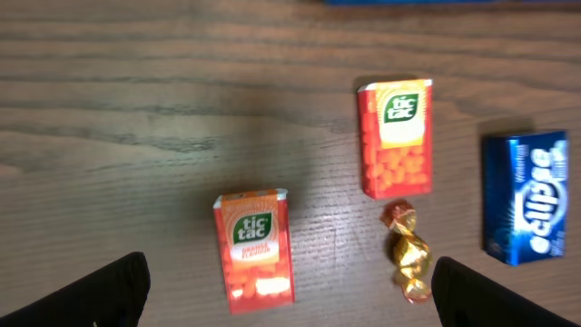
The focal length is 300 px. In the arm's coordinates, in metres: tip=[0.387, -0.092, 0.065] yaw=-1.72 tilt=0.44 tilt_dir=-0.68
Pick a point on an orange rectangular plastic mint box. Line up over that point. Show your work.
Orange rectangular plastic mint box: pixel (255, 250)
Where the gripper would land: (265, 221)
Offset right in the picture ≈ -0.005 m
Offset up in the picture ≈ -0.016 m
Picture right, in the arm's axes = (cos(yaw), sin(yaw)) = (cos(-1.72), sin(-1.72)) = (-0.149, -0.989)
Picture up, in the arm's axes = (-sin(yaw), cos(yaw)) = (0.989, -0.149)
Move = offset right × picture right + offset up × picture up = -0.005 × (-0.149, -0.989) + (-0.016) × (0.989, -0.149) = (-0.015, 0.007) m
New position = tip + move = (0.387, -0.092) + (-0.015, 0.007) = (0.372, -0.085) m
Distance to move = √((-0.015)² + 0.007²) = 0.017 m
Lined up before the move (within 0.02 m)? 0.017 < 0.02, so yes
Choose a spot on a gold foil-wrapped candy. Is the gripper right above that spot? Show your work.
Gold foil-wrapped candy: pixel (408, 254)
Where the gripper would land: (265, 221)
Offset right in the picture ≈ 0.084 m
Offset up in the picture ≈ -0.023 m
Picture right, in the arm's axes = (cos(yaw), sin(yaw)) = (cos(-1.72), sin(-1.72)) = (-0.149, -0.989)
Picture up, in the arm's axes = (-sin(yaw), cos(yaw)) = (0.989, -0.149)
Move = offset right × picture right + offset up × picture up = 0.084 × (-0.149, -0.989) + (-0.023) × (0.989, -0.149) = (-0.035, -0.080) m
New position = tip + move = (0.387, -0.092) + (-0.035, -0.080) = (0.352, -0.172) m
Distance to move = √((-0.035)² + (-0.080)²) = 0.087 m
Lined up (within 0.02 m)? 0.087 ≥ 0.02, so no
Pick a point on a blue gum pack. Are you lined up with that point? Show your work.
Blue gum pack: pixel (526, 194)
Where the gripper would land: (265, 221)
Offset right in the picture ≈ 0.151 m
Offset up in the picture ≈ 0.014 m
Picture right, in the arm's axes = (cos(yaw), sin(yaw)) = (cos(-1.72), sin(-1.72)) = (-0.149, -0.989)
Picture up, in the arm's axes = (-sin(yaw), cos(yaw)) = (0.989, -0.149)
Move = offset right × picture right + offset up × picture up = 0.151 × (-0.149, -0.989) + 0.014 × (0.989, -0.149) = (-0.009, -0.151) m
New position = tip + move = (0.387, -0.092) + (-0.009, -0.151) = (0.378, -0.243) m
Distance to move = √((-0.009)² + (-0.151)²) = 0.151 m
Lined up (within 0.02 m)? 0.151 ≥ 0.02, so no
